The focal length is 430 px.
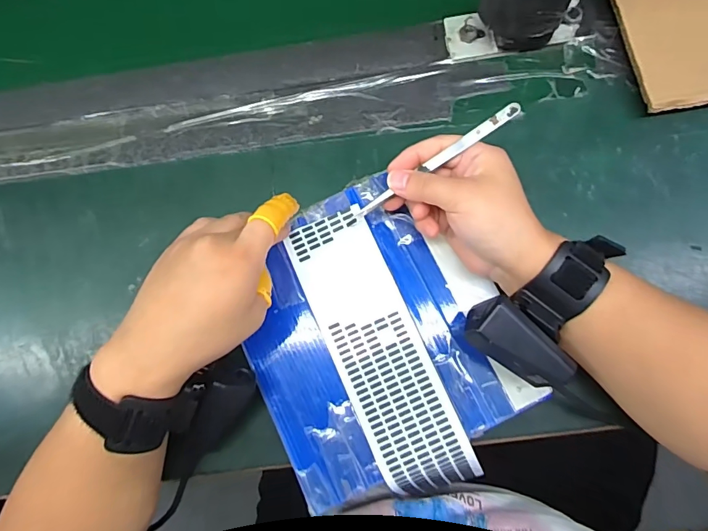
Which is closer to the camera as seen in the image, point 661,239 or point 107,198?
point 661,239

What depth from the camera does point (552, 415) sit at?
12.24 inches

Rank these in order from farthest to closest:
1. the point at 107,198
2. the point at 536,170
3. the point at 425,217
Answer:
the point at 107,198, the point at 536,170, the point at 425,217

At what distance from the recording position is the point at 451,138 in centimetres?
29.9

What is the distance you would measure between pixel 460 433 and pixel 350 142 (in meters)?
0.240

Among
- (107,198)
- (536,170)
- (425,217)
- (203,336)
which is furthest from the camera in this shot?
(107,198)

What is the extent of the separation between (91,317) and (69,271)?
0.144 ft

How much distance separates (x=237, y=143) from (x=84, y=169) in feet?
0.444

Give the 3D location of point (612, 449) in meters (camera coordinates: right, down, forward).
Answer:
(0.281, 0.199, 0.462)

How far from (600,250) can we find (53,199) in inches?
17.01

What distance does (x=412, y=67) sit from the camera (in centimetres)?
36.4

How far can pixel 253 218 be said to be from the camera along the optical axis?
272 mm

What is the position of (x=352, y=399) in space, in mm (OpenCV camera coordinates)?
(0, 98, 316)

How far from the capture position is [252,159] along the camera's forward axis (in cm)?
36.5

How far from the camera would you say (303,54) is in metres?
0.375

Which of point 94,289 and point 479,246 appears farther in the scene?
point 94,289

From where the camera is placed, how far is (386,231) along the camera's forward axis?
33.6cm

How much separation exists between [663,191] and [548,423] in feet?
0.653

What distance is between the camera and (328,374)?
1.060ft

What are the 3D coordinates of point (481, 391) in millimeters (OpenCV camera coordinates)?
(93, 92, 312)

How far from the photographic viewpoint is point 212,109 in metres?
0.379

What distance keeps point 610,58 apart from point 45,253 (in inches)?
19.53
